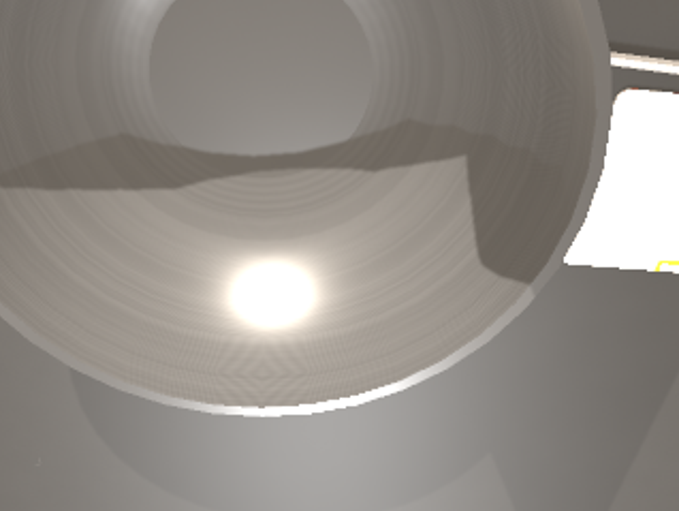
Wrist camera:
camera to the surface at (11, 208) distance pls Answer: Around 7 in.
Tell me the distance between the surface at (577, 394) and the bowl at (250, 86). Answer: Around 6 in.
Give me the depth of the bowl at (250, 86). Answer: Around 8 in.
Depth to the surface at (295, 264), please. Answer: Around 9 in.
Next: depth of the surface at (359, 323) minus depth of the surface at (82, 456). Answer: Around -3 in.
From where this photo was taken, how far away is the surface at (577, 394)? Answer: Around 11 in.
